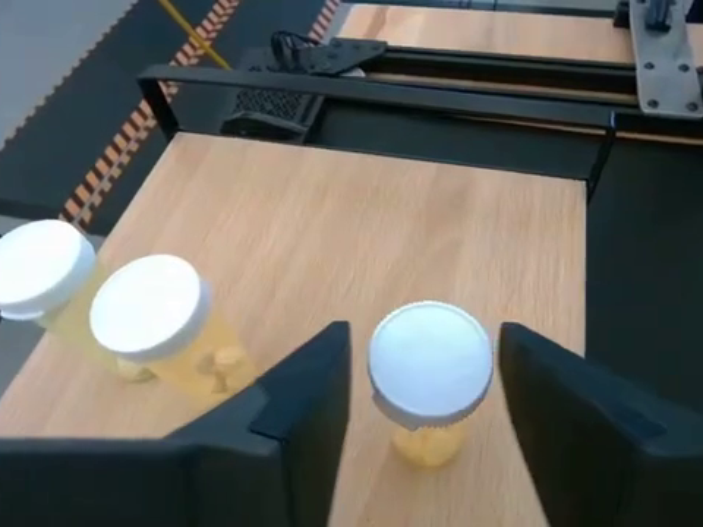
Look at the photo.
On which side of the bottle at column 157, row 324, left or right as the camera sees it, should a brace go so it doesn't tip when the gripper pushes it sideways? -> left
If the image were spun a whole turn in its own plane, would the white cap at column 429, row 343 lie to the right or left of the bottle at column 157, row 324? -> right
